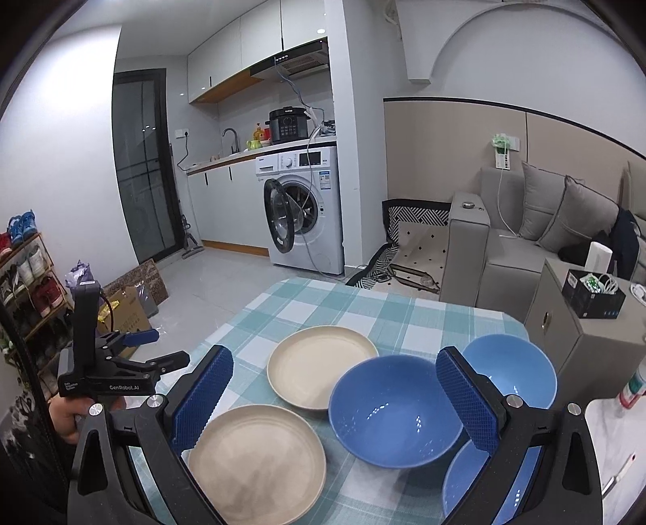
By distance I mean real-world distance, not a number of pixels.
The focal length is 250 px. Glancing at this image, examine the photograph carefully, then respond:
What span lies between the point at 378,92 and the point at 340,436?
186.5 centimetres

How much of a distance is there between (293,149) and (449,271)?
3.970 feet

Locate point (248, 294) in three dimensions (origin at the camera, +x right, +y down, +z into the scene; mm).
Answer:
(-572, 101, 1594)

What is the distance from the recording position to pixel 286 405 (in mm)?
365

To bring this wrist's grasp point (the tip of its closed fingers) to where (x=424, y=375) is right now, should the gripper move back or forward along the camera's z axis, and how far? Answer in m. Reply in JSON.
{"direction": "forward", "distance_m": 0.181}

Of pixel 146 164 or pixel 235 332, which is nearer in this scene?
pixel 235 332

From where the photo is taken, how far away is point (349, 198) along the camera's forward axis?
1404mm

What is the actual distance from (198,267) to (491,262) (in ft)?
7.42

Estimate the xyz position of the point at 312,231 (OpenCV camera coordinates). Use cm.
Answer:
(-13.9, -31.1, 158.6)

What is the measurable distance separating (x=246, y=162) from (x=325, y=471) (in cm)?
197.1

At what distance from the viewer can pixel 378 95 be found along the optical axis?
1.35 m

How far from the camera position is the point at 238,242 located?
7.228 ft

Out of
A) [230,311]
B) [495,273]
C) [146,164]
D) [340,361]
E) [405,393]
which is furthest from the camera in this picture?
[146,164]

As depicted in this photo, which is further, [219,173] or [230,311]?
[219,173]

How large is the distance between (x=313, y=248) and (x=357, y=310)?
44.07 inches

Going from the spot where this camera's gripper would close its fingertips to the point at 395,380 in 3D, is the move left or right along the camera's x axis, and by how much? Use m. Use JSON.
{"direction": "right", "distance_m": 0.087}

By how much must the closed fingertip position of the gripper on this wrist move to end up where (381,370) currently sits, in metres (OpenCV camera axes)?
(0.066, 0.092, 0.201)

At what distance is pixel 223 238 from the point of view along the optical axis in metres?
2.29

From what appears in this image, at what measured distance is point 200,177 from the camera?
205.9 cm

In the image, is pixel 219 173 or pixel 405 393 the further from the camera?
pixel 219 173

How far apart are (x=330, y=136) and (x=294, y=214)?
20.80 inches

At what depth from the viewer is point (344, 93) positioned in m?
1.09

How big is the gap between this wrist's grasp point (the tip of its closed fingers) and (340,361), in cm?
33.3

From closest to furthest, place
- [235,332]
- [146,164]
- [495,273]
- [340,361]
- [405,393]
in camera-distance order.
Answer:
[405,393] → [340,361] → [235,332] → [495,273] → [146,164]

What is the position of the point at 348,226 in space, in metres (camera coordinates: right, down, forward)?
(0.086, -0.326, 1.495)

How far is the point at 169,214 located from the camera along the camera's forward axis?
2.13 metres

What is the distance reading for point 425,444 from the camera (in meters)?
0.25
